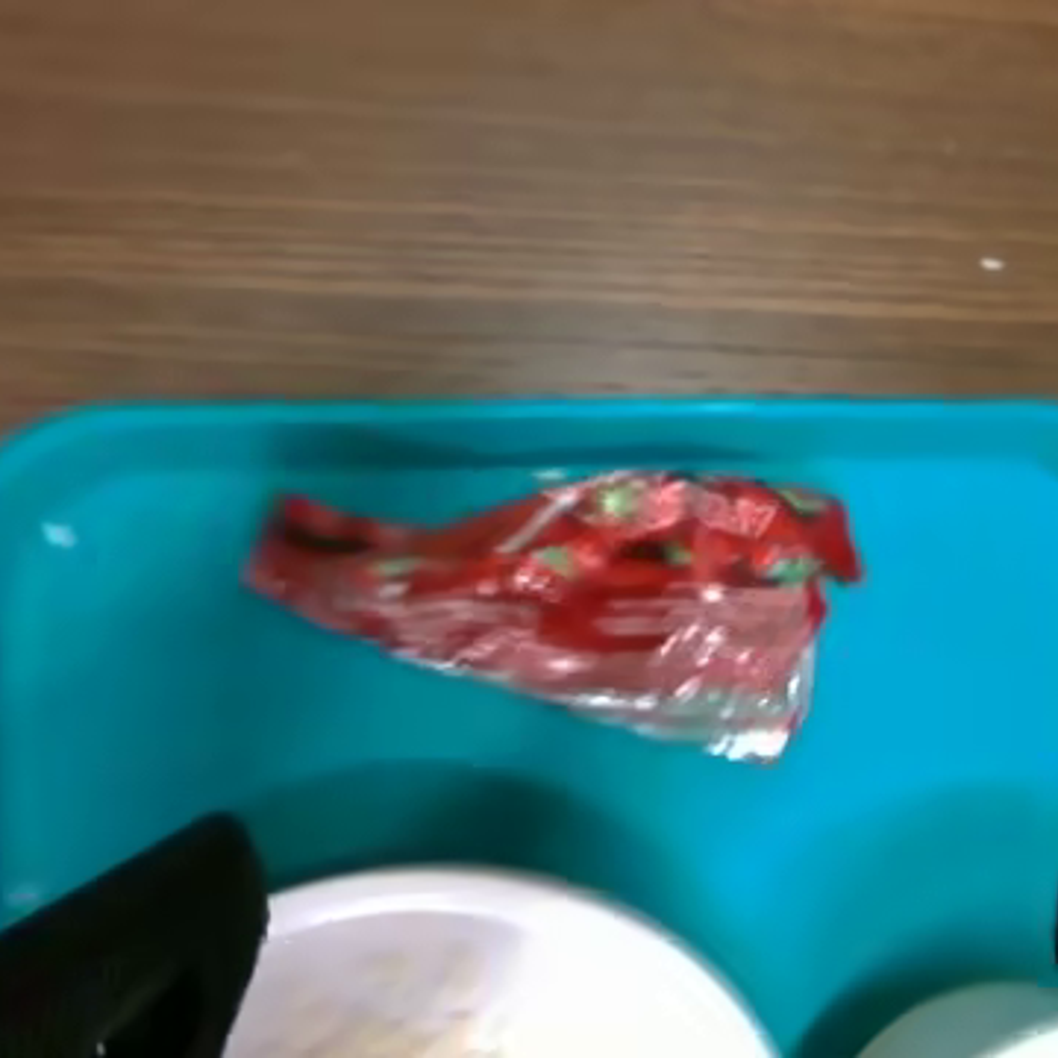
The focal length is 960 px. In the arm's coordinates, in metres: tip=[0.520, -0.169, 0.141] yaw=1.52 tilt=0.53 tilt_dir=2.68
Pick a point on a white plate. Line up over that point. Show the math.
White plate: at (430, 965)
Where the gripper would land: (539, 704)
Offset right in the picture ≈ -0.022 m
Offset up in the picture ≈ -0.063 m
Picture right, in the arm's axes = (cos(yaw), sin(yaw)) = (cos(1.52), sin(1.52)) = (0.051, 0.999)
Picture up, in the arm's axes = (-sin(yaw), cos(yaw)) = (-0.999, 0.051)
Move = offset right × picture right + offset up × picture up = -0.022 × (0.051, 0.999) + (-0.063) × (-0.999, 0.051) = (0.062, -0.025) m
New position = tip + move = (0.520, -0.169) + (0.062, -0.025) = (0.582, -0.194) m
Distance to move = √(0.062² + (-0.025)²) = 0.067 m
Lined up before the move (within 0.02 m)? 0.067 ≥ 0.02, so no
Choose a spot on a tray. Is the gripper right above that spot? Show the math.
Tray: at (116, 703)
Where the gripper would land: (539, 704)
Offset right in the picture ≈ -0.091 m
Offset up in the picture ≈ -0.002 m
Picture right, in the arm's axes = (cos(yaw), sin(yaw)) = (cos(1.52), sin(1.52)) = (0.051, 0.999)
Picture up, in the arm's axes = (-sin(yaw), cos(yaw)) = (-0.999, 0.051)
Move = offset right × picture right + offset up × picture up = -0.091 × (0.051, 0.999) + (-0.002) × (-0.999, 0.051) = (-0.003, -0.091) m
New position = tip + move = (0.520, -0.169) + (-0.003, -0.091) = (0.517, -0.260) m
Distance to move = √((-0.003)² + (-0.091)²) = 0.091 m
Lined up (within 0.02 m)? 0.091 ≥ 0.02, so no
